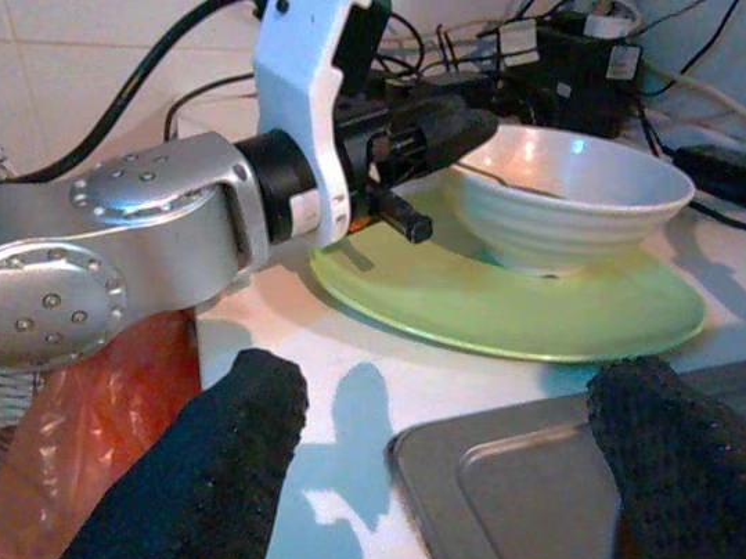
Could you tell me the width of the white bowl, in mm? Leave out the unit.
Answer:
119
